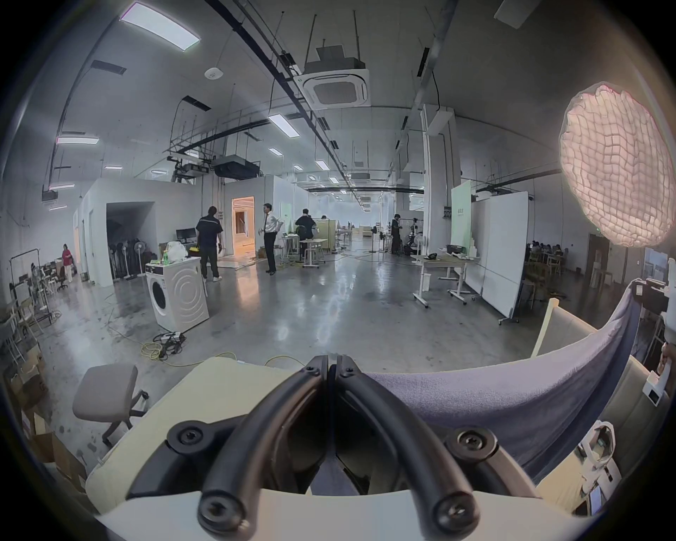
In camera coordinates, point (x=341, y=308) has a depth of 2.88 metres.
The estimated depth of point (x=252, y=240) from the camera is 6.99 metres.
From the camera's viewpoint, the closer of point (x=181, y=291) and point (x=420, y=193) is point (x=181, y=291).
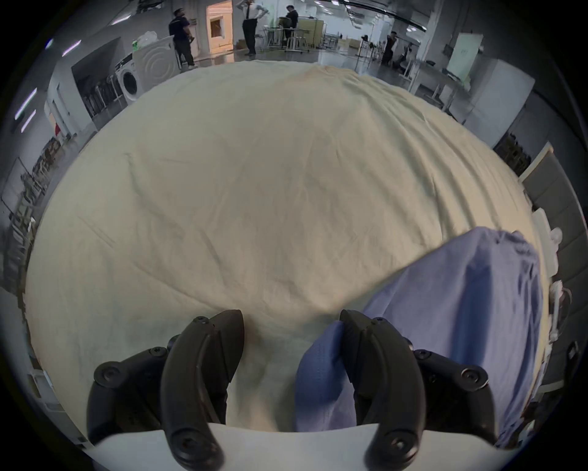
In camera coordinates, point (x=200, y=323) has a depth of 0.07 metres.
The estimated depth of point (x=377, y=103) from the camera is 0.25 metres.
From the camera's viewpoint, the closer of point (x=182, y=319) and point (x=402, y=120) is point (x=182, y=319).
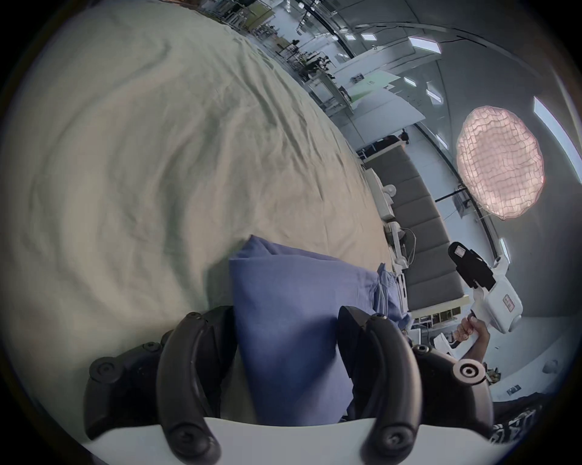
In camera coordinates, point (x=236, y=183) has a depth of 0.14 metres.
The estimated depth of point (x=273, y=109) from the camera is 0.26 metres.
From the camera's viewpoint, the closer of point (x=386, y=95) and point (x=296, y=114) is point (x=296, y=114).
